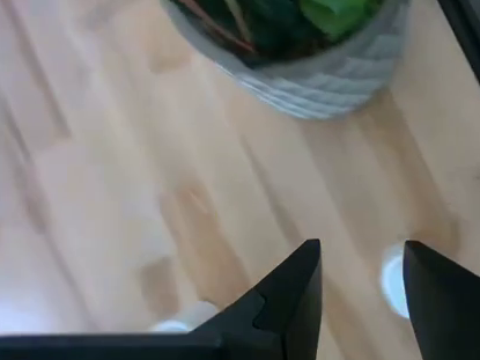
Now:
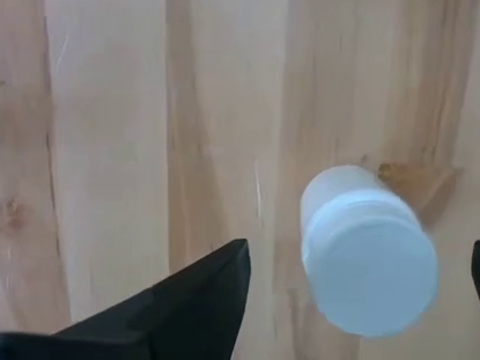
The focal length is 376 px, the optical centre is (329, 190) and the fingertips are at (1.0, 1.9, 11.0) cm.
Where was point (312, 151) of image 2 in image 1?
[371, 247]
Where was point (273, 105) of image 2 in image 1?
[342, 235]
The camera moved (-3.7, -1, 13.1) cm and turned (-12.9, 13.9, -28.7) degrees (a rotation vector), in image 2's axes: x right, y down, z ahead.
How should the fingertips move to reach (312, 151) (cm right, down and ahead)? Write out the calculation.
In image 1: (371, 247)
Lens distortion: small
Without the rotation = (371, 247) rotated by (12.9, -13.9, 28.7) degrees = (271, 156)
Shift in x = 271 - 312 = -41 px
Pixels from centre = 271 - 329 = -58 px
Depth = (focal length * move right - pixels from centre * move ahead) / shift = (376 * (-3.7) - (-58) * 13.1) / (-41) = (-1391.2 - (-759.8)) / (-41) = -631.4 / (-41) = 15.4 cm
Right of the camera = (x - centre x) * depth / focal length = (312 - 329) * 15.4 / 376 = -0.7 cm
Down from the camera = (y - centre y) * depth / focal length = (151 - 190) * 15.4 / 376 = -1.6 cm
Offset = (right, down, depth) - fingertips = (-0.7, -1.6, 15.4) - (1.0, 1.9, 11.0) = (-1.7, -3.5, 4.4) cm
Between the fingers? no
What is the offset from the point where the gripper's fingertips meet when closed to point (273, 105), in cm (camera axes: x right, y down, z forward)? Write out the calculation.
In image 1: (342, 235)
Lens distortion: small
Without the rotation = (342, 235) rotated by (12.9, -13.9, 28.7) degrees = (250, 131)
Shift in y = 131 - 105 = 26 px
Pixels from centre = 131 - 190 = -59 px
Depth = (focal length * move down - pixels from centre * move ahead) / shift = (376 * (-1) - (-59) * 13.1) / 26 = (-376 - (-772.9)) / 26 = 396.9 / 26 = 15.3 cm
Right of the camera = (x - centre x) * depth / focal length = (273 - 329) * 15.3 / 376 = -2.3 cm
Down from the camera = (y - centre y) * depth / focal length = (105 - 190) * 15.3 / 376 = -3.5 cm
Offset = (right, down, depth) - fingertips = (-2.3, -3.5, 15.3) - (1.0, 1.9, 11.0) = (-3.3, -5.4, 4.3) cm
Between the fingers? no
